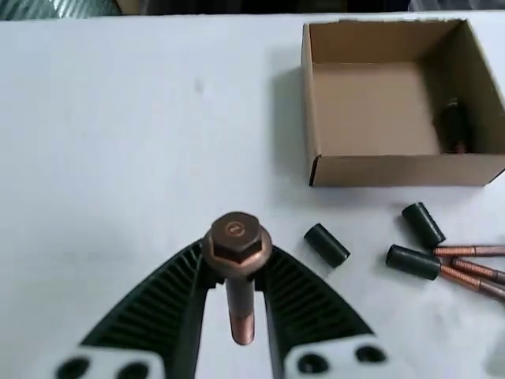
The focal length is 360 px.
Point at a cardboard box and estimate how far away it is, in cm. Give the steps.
Location: (379, 78)
Endpoints: (402, 22), (403, 185)
Size in the image = √((403 - 402)² + (185 - 22)²) = 163 px
Real size ≈ 15.1 cm
Depth = focal length · real size / size in the image = 360 · 15.1 / 163 = 33.3 cm
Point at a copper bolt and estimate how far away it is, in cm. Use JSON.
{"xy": [237, 244], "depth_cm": 11.0}
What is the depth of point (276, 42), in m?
0.40
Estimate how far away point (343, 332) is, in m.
0.08
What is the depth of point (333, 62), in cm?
36.4
